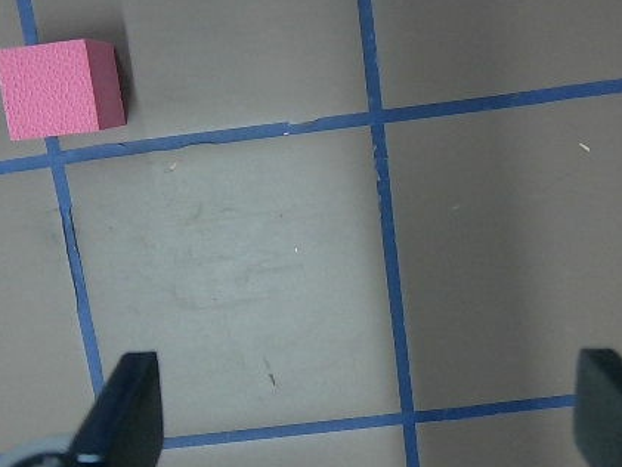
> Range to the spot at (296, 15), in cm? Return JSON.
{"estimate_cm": 48.2}
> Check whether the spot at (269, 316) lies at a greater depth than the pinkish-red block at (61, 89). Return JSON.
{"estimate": true}
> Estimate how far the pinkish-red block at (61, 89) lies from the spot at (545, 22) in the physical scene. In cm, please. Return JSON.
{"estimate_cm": 33.3}
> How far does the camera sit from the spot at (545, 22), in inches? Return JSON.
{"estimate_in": 18.8}
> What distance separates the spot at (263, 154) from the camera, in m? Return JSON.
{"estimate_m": 0.507}
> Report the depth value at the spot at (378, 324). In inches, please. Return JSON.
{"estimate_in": 21.1}
